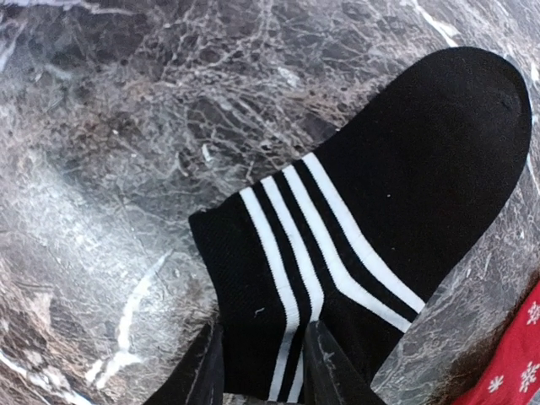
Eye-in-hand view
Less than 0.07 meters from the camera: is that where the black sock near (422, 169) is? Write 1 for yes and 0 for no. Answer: 0
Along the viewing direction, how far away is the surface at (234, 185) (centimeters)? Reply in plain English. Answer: In camera coordinates, the surface at (234, 185) has a depth of 9.6 centimeters.
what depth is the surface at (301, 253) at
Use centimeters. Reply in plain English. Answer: The camera sees the surface at (301, 253) at a depth of 9.4 centimeters.
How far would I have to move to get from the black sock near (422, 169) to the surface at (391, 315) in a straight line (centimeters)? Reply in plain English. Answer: The real-world distance between the black sock near (422, 169) and the surface at (391, 315) is approximately 5.7 centimeters.
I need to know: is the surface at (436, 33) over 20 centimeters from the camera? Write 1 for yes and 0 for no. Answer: 0
